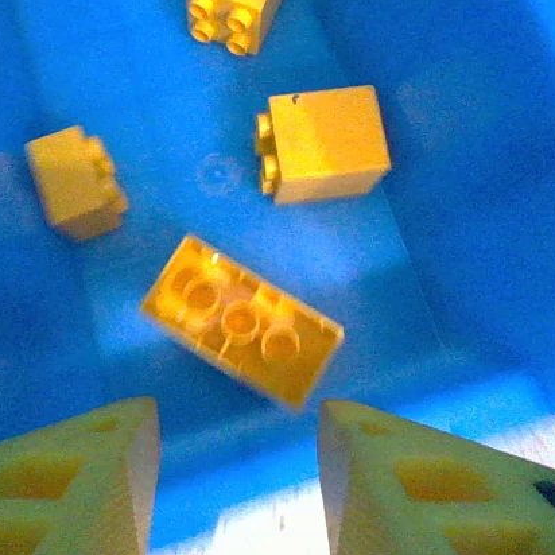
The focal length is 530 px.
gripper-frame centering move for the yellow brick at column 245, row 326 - right by 0.3 cm, then down by 3.7 cm
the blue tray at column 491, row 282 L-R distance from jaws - right by 7.4 cm
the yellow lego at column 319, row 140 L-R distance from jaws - right by 2.8 cm
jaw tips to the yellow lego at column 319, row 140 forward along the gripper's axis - 11.0 cm
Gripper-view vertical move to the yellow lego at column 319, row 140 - up
